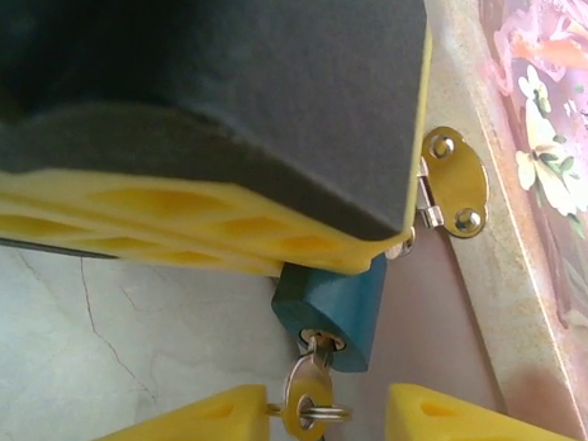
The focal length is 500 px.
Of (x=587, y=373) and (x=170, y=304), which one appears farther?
(x=170, y=304)

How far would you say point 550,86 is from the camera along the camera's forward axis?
12.0 cm

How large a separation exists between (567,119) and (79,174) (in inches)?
4.66

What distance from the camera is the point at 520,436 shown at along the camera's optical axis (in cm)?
6.8

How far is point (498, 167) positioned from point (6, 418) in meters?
0.124

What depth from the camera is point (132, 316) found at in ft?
0.458

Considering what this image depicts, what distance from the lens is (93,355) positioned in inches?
5.19

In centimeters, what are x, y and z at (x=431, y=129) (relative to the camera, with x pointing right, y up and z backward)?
(2.9, 1.9, -10.2)

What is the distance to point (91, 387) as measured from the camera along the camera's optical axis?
13.0cm

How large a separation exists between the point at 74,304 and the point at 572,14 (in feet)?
0.527

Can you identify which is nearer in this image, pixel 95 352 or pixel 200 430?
pixel 200 430

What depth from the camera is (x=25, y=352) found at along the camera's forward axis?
0.124m

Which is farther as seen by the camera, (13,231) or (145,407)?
(145,407)

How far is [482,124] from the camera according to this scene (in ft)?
0.323

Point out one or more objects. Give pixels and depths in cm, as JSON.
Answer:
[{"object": "padlock", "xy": [332, 309], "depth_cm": 8.0}, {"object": "key", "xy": [309, 394], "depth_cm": 8.7}]

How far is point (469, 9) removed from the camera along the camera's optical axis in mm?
108

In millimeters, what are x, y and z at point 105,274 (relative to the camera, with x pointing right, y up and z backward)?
(-51, -15, -139)
